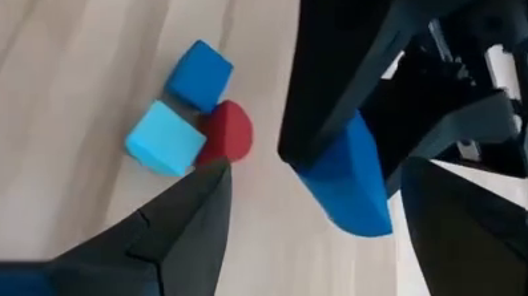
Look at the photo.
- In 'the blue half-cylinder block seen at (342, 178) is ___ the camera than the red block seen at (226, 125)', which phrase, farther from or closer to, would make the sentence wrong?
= farther from
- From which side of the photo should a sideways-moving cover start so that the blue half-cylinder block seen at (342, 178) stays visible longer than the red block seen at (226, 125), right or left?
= left
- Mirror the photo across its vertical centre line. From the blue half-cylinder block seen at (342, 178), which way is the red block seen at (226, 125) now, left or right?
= right
